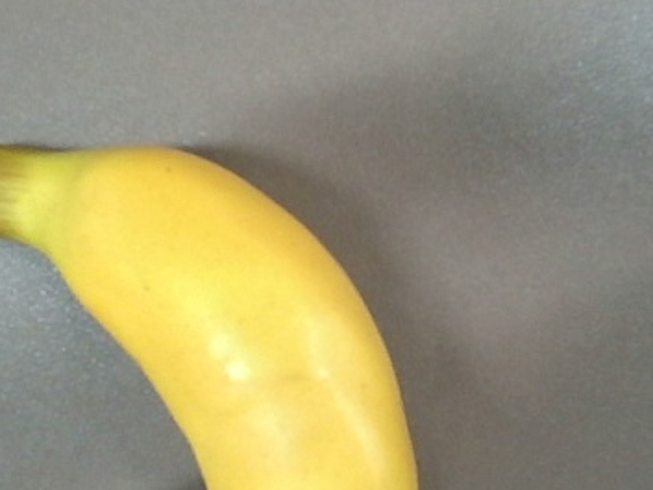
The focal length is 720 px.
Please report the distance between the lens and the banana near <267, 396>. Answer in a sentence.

Measured from the camera, the banana near <267, 396> is 118 millimeters away.

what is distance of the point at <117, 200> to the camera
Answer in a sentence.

The point at <117, 200> appears at a camera distance of 128 millimeters.

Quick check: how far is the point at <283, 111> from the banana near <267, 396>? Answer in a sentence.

The segment joining the point at <283, 111> and the banana near <267, 396> has a length of 62 millimeters.

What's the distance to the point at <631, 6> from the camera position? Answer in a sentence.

Looking through the camera, the point at <631, 6> is about 148 millimeters away.

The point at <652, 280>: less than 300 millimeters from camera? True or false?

true

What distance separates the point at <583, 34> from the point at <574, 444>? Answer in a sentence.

The estimated distance from the point at <574, 444> to the point at <583, 34> is 89 millimeters.

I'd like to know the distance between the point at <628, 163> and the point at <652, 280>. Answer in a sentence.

Measured in 3D, the distance from the point at <628, 163> to the point at <652, 280> is 26 millimeters.

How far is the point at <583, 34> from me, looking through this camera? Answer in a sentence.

The range from the camera to the point at <583, 34> is 149 millimeters.

